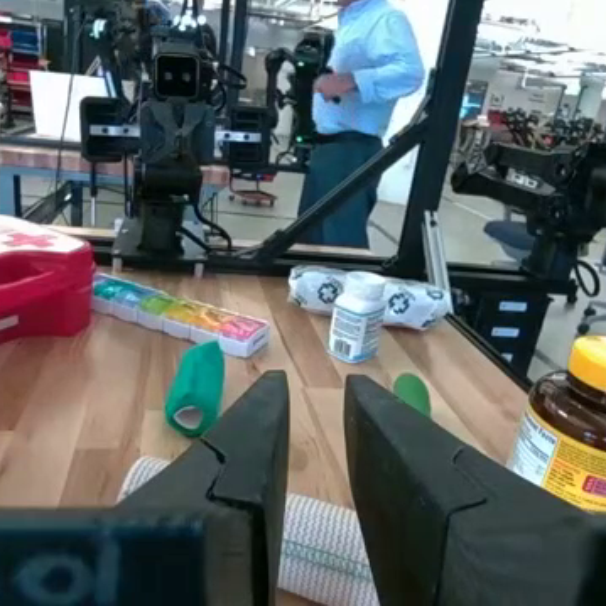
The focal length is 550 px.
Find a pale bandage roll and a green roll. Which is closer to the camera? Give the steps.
Pale bandage roll: at (324, 573), depth ≈ 28.3 cm
Green roll: at (193, 404), depth ≈ 41.6 cm
Depths: 28.3 < 41.6
Closer to the camera: pale bandage roll
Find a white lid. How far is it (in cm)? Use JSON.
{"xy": [365, 286], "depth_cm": 55.1}
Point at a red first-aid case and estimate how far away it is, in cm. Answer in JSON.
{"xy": [43, 260], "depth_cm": 51.4}
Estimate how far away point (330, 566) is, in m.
0.284
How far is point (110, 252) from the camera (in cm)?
74.5
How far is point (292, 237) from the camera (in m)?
0.801
